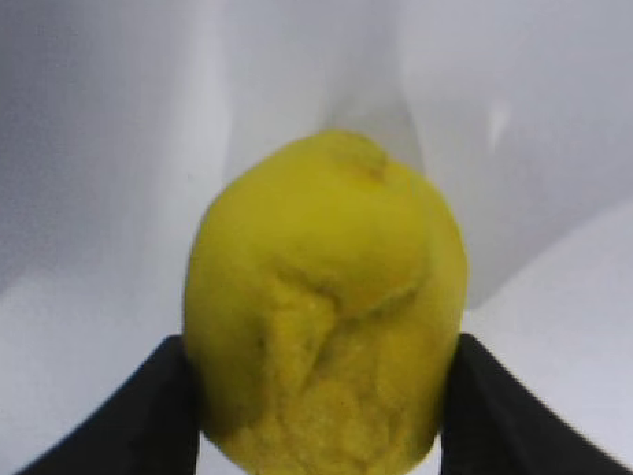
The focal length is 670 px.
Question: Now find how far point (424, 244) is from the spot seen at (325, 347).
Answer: 0.9 in

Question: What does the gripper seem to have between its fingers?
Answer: It seems to have a lumpy yellow object between its dark fingers.

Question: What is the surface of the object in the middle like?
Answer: It looks lumpy and uneven, with creases and dents.

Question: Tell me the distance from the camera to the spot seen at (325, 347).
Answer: 4.0 in

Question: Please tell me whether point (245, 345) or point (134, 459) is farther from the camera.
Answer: point (245, 345)

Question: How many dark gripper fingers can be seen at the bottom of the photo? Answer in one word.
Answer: Two

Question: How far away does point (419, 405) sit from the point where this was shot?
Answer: 4.3 in

